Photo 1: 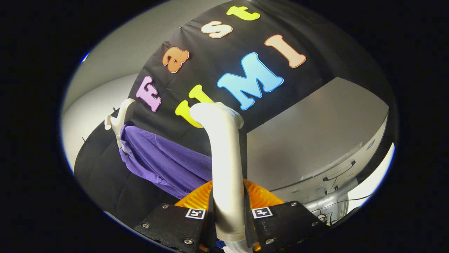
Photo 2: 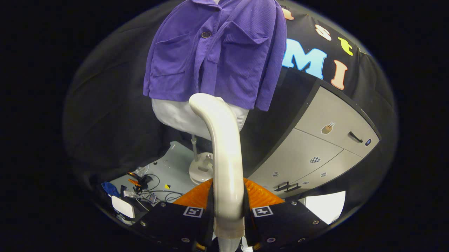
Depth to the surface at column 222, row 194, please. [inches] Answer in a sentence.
The z-distance from the camera to the surface at column 222, row 194 is 3.6 inches.
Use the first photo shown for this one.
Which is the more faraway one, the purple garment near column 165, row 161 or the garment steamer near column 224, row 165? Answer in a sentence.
Given the purple garment near column 165, row 161 and the garment steamer near column 224, row 165, the farther one from the lens is the purple garment.
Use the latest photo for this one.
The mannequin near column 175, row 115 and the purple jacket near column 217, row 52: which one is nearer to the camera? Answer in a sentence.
Comparing the mannequin near column 175, row 115 and the purple jacket near column 217, row 52, the smaller distance from the camera belongs to the purple jacket.
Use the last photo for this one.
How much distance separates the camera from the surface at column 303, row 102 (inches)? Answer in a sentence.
The depth of the surface at column 303, row 102 is 8.2 inches.
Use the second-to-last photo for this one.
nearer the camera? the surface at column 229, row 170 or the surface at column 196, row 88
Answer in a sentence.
Between the surface at column 229, row 170 and the surface at column 196, row 88, the one that comes first in depth is the surface at column 229, row 170.
